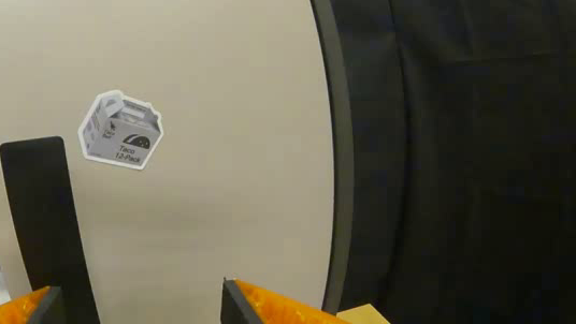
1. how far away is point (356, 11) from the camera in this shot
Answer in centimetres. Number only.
103.5
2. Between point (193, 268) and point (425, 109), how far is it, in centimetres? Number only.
100.2
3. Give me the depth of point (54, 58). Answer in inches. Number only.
7.2
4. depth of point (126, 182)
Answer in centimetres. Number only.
22.0
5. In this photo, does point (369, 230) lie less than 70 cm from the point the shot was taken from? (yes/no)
No.
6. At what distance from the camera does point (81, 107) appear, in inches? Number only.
7.7
